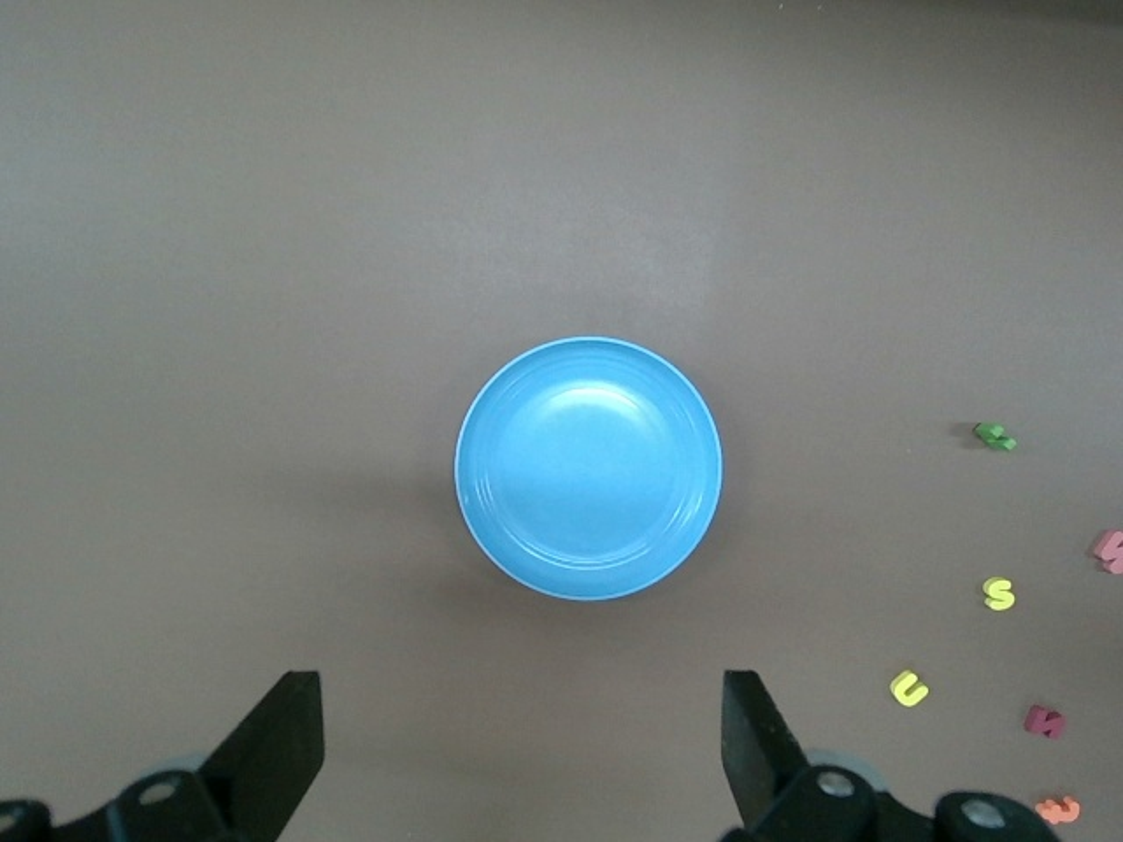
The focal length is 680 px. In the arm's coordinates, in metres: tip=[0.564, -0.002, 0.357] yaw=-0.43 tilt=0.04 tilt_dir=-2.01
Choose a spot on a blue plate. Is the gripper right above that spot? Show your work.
Blue plate: at (586, 448)
Going straight down, the gripper lands at: (553, 449)
Error right in the image: about 0.025 m
Error up in the image: about 0.000 m
Image right, in the arm's axes = (cos(yaw), sin(yaw)) = (cos(-0.43), sin(-0.43)) = (0.909, -0.417)
Image up, in the arm's axes = (-sin(yaw), cos(yaw)) = (0.417, 0.909)
Move = error right * image right + error up * image up = 0.025 * (0.909, -0.417) + 0.000 * (0.417, 0.909) = (0.023, -0.010) m
Goal = tip + move = (0.564, -0.002) + (0.023, -0.010) = (0.587, -0.012) m
Length of the move = sqrt(0.023^2 + (-0.010)^2) = 0.025 m
Lined up (within 0.02 m)? 0.025 >= 0.02, so no
